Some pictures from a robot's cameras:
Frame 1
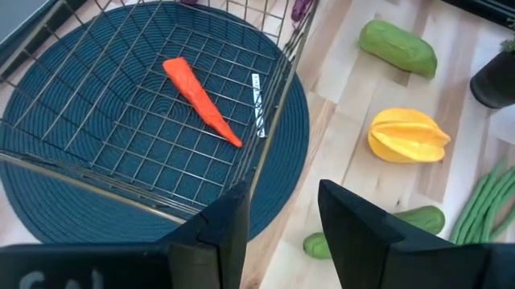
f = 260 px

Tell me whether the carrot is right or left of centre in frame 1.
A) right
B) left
B)
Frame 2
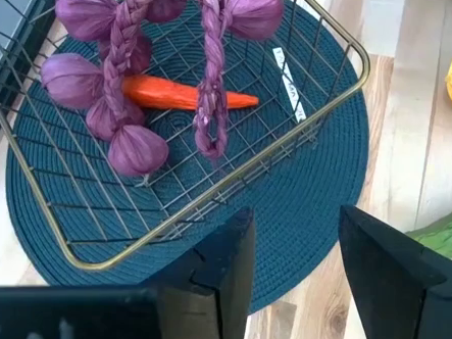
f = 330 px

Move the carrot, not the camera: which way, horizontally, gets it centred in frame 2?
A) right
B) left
A)
